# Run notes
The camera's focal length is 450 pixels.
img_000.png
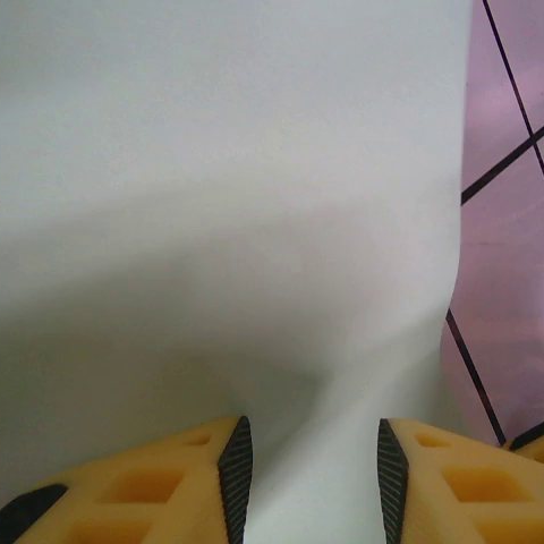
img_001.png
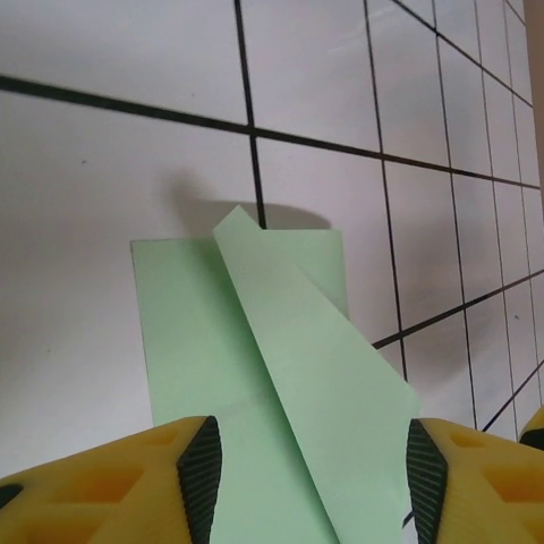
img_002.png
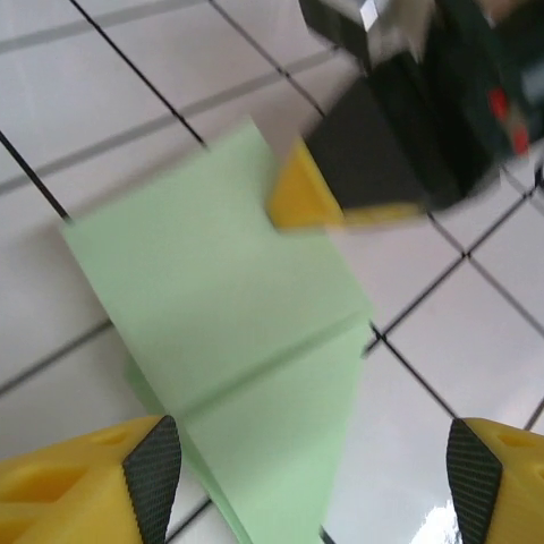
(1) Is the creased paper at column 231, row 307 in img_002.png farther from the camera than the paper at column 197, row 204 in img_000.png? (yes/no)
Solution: yes
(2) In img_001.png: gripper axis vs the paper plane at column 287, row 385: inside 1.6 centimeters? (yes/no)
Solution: no
